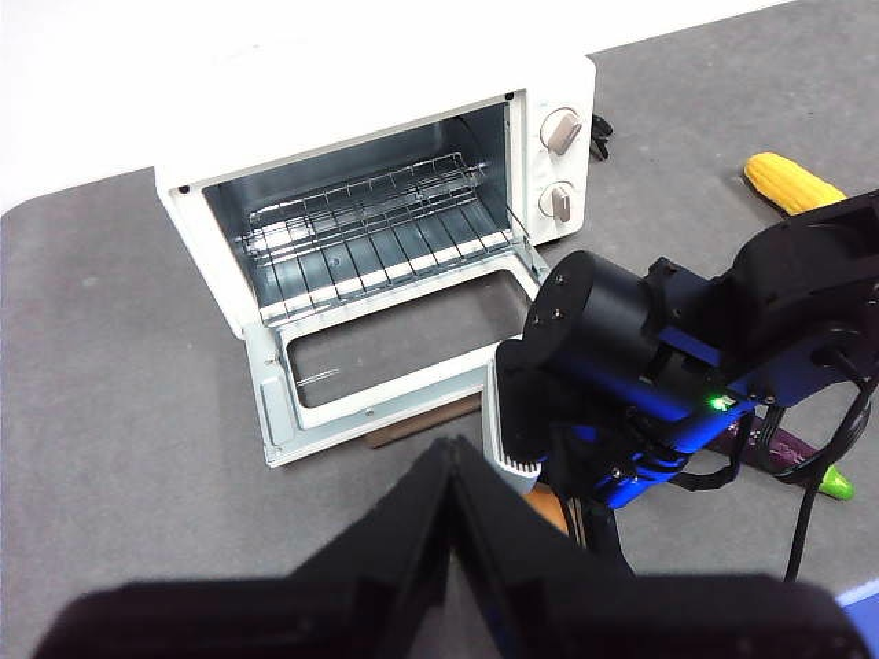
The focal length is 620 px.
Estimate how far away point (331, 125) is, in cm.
48.3
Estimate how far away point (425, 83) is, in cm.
51.1
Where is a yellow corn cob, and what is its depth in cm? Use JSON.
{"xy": [779, 179], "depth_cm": 64.8}
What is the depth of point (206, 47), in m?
0.774
